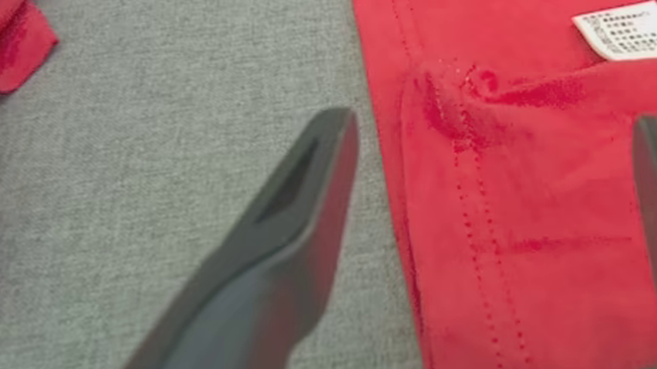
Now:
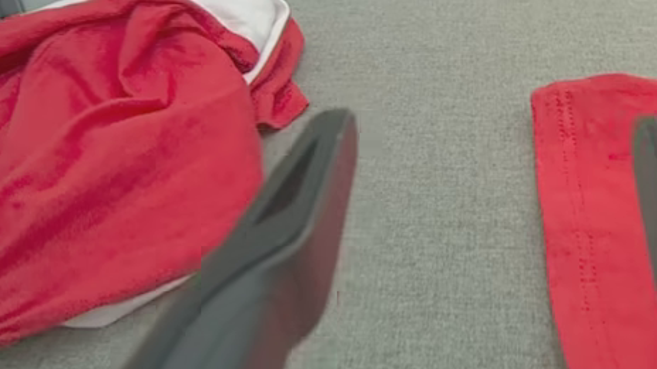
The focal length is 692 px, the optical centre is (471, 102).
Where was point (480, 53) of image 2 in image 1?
out of view
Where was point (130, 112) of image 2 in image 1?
out of view
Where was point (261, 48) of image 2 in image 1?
out of view
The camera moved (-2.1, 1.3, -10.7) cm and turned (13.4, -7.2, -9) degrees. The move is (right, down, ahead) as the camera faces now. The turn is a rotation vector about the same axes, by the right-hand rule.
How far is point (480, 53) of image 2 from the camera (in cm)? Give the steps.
Same point in image 1: out of view, so can't triangulate
Depth ≈ 37.5 cm
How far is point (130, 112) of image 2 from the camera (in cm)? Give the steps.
Same point in image 1: out of view, so can't triangulate
Depth ≈ 27.6 cm
